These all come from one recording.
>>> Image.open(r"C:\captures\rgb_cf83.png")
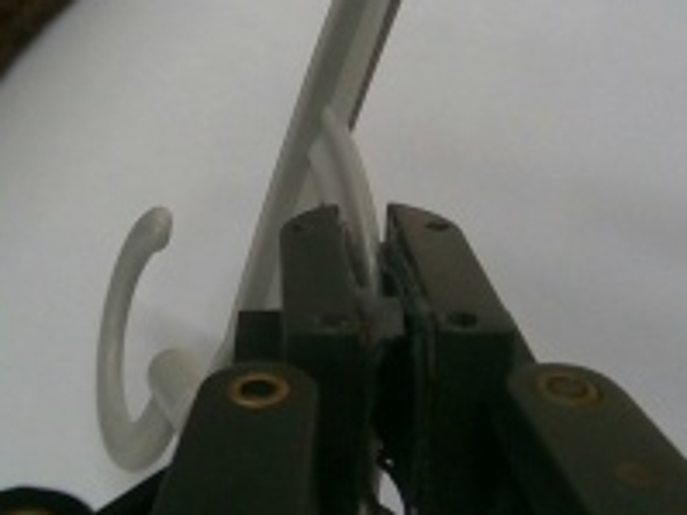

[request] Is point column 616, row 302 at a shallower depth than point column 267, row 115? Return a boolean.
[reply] True
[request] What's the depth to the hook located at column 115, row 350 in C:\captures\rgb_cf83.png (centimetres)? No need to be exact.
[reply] 24
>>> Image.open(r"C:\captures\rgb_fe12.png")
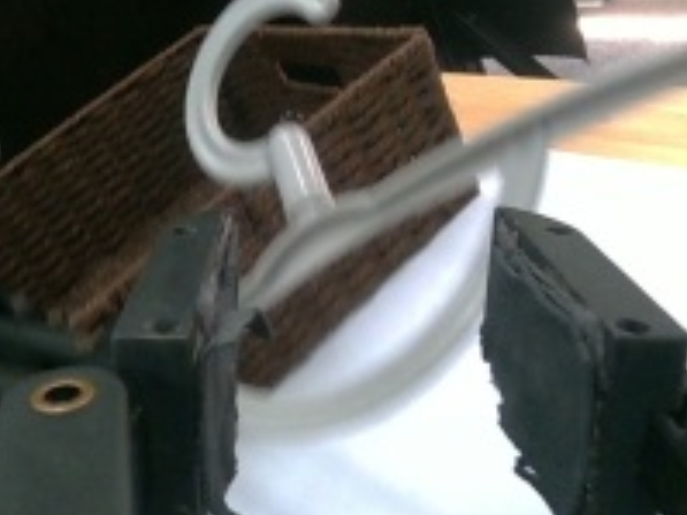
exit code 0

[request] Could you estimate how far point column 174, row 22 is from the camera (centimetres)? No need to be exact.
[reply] 137
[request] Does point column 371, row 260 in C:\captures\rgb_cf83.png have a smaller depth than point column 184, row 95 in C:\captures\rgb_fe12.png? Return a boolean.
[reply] True
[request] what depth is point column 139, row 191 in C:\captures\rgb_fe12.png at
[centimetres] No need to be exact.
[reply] 62
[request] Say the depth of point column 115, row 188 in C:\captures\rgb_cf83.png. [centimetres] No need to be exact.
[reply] 28
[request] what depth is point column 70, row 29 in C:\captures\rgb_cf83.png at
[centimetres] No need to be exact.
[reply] 33
